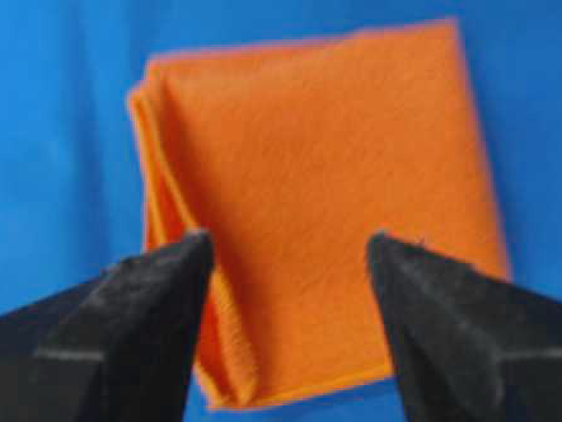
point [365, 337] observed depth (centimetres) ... 32.9
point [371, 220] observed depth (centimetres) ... 34.0
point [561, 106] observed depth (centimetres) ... 36.4
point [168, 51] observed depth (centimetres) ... 37.7
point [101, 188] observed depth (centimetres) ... 36.2
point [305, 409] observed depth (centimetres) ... 32.4
